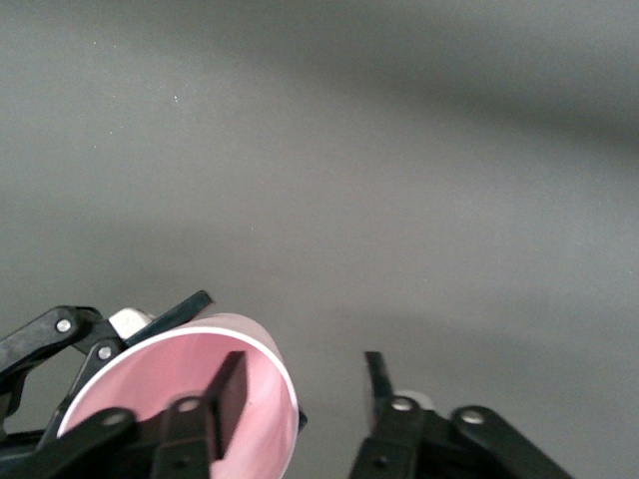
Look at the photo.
### Can the camera see the cup right now?
Yes

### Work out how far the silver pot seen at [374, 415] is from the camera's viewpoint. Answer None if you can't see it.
None

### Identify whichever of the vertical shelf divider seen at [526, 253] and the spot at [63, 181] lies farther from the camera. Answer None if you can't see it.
None

### What's the camera depth reading for the spot at [99, 437]?
10.2 cm

### Work out how far the spot at [4, 208] is from the camera's viewpoint.
44.0 cm

